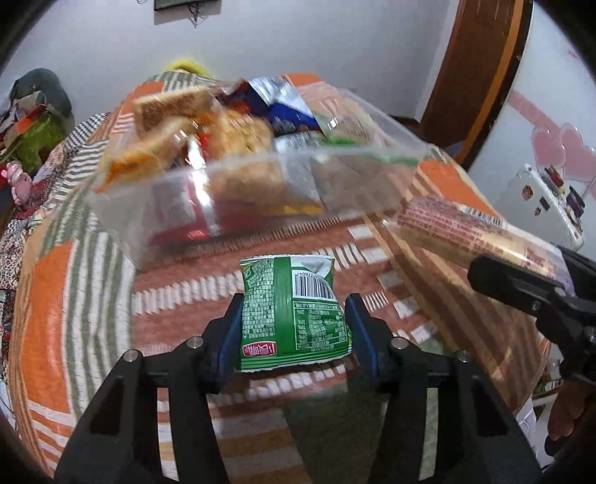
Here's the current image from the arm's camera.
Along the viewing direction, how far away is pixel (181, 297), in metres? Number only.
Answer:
0.137
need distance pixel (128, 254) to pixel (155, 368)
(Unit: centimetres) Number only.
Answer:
11.4
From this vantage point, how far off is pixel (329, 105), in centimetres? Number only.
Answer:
51.7
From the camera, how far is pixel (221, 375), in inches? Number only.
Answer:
2.7
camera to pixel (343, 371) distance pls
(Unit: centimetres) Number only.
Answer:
11.3
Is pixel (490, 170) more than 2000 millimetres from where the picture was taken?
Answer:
no
